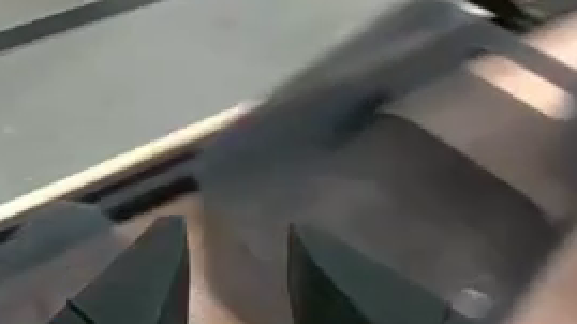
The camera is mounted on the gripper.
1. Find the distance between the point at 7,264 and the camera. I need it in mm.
313 mm
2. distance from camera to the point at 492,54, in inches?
15.5 in
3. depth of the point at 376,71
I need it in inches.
16.4 in
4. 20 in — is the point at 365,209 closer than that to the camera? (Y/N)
Y
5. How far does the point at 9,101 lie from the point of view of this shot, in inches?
58.5 in
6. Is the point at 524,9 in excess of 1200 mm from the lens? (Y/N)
N
